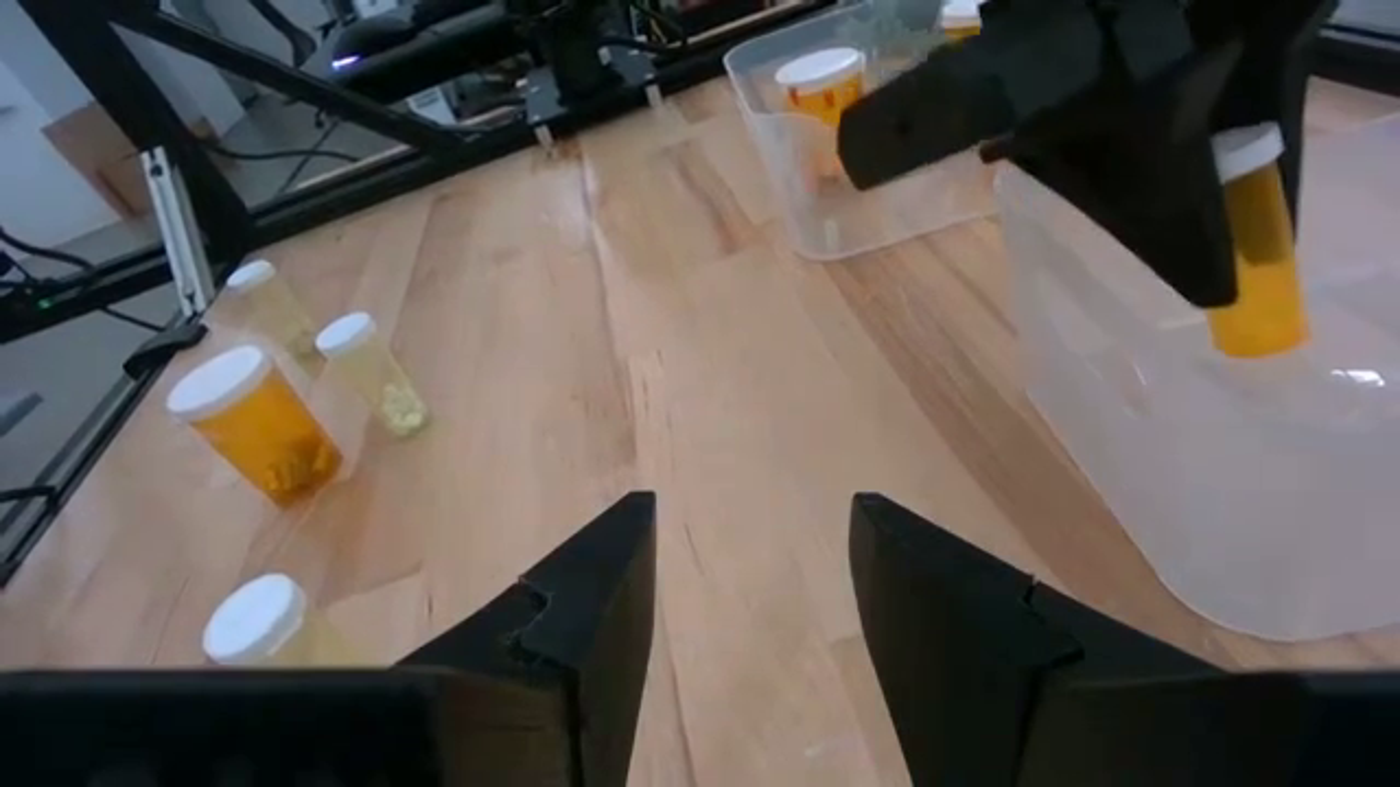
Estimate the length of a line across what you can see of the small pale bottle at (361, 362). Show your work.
True size ≈ 6.3 cm
Opposite edges: (337, 322), (406, 434)
Size in pixels = √((406 − 337)² + (434 − 322)²) = 132 px
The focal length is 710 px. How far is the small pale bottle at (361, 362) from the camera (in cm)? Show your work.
Distance from the camera = focal length × true size ÷ size in pixels = 710 × 6.3 ÷ 132 = 33.9 cm
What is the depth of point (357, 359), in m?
0.325
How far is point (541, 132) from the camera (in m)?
0.649
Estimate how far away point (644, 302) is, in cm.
38.7
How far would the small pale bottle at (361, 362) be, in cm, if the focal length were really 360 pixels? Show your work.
Distance from the camera = focal length × true size ÷ size in pixels = 360 × 6.3 ÷ 132 = 17.2 cm
